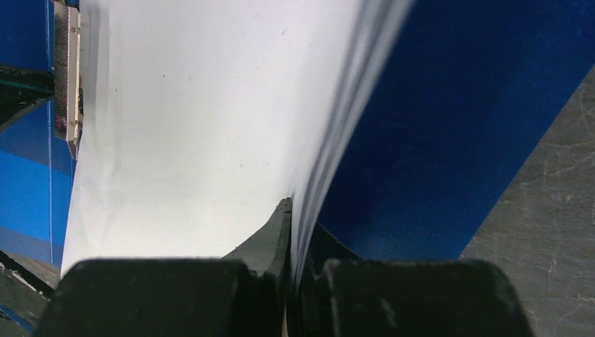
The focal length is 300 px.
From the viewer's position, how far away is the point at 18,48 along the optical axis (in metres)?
0.193

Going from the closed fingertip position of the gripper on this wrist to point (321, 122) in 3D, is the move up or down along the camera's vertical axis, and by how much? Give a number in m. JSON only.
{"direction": "up", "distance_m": 0.039}

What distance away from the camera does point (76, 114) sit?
0.167 m

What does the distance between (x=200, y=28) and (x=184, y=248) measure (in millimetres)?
132

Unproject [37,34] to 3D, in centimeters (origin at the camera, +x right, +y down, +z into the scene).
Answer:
(-15.8, -8.3, 18.4)

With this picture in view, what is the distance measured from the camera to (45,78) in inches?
6.82

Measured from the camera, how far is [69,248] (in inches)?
9.42

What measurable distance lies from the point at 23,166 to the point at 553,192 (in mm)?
328

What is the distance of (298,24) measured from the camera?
12.9 centimetres

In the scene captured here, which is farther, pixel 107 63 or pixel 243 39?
pixel 107 63

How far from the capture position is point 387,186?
0.445 feet

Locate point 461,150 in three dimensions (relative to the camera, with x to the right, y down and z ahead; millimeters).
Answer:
(66, -8, 121)

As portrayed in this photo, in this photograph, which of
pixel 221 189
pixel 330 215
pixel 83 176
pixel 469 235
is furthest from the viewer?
pixel 83 176

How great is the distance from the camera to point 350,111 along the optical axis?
0.436 ft

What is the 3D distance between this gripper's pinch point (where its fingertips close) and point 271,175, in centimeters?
2.0

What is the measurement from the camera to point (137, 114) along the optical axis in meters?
0.174

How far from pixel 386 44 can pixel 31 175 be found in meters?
0.267

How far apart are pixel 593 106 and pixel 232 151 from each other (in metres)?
0.147

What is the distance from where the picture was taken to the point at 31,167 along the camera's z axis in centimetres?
22.6

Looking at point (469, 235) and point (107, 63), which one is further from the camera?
point (107, 63)

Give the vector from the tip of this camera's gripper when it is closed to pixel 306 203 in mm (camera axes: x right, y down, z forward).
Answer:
(7, 0, 3)

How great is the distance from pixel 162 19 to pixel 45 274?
0.260m

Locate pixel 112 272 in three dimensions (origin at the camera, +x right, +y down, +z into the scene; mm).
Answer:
(-20, 11, 33)

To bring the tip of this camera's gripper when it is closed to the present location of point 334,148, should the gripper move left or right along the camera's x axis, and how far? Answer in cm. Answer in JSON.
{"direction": "right", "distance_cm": 1.9}

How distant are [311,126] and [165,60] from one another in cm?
8.5

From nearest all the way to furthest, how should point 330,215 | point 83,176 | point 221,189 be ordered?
1. point 330,215
2. point 221,189
3. point 83,176

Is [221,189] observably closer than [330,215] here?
No
